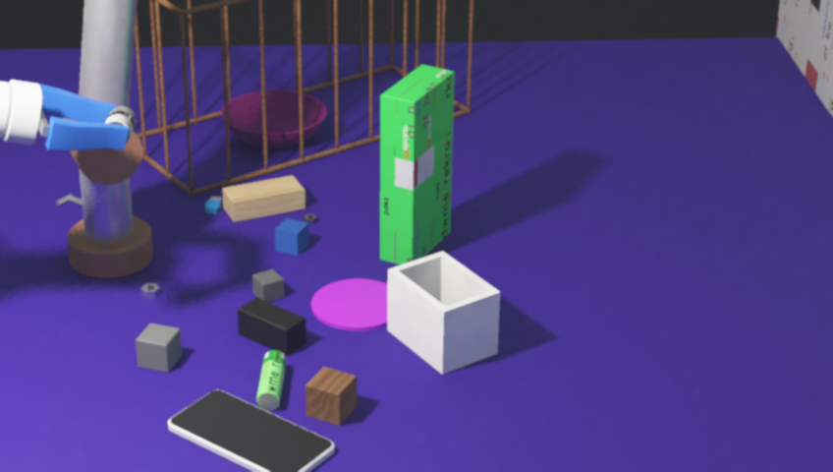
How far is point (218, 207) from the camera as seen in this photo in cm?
185.9

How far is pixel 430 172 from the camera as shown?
5.727 feet

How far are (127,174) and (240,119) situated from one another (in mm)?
367

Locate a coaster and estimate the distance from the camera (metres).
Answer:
[352,305], 1.688 metres

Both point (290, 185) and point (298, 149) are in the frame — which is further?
point (298, 149)

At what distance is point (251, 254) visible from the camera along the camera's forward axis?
5.852 feet

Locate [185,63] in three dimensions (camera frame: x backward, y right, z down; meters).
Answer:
(-1.815, -0.249, -0.185)

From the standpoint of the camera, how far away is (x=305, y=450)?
146.8cm

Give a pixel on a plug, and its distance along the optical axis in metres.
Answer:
[213, 205], 1.861 metres

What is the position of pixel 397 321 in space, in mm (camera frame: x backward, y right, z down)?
(-1635, -19, 82)

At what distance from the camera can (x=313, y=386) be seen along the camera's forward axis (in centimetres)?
150.8

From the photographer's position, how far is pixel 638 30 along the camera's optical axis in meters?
4.107

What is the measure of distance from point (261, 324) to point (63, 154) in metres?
0.488

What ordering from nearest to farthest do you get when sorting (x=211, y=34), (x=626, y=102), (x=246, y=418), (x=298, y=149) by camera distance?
(x=246, y=418), (x=298, y=149), (x=626, y=102), (x=211, y=34)

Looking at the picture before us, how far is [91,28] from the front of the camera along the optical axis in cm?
162.8

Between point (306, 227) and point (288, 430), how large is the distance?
1.135 ft

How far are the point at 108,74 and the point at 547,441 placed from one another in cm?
55.7

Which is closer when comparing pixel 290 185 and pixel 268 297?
pixel 268 297

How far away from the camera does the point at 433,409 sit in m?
1.539
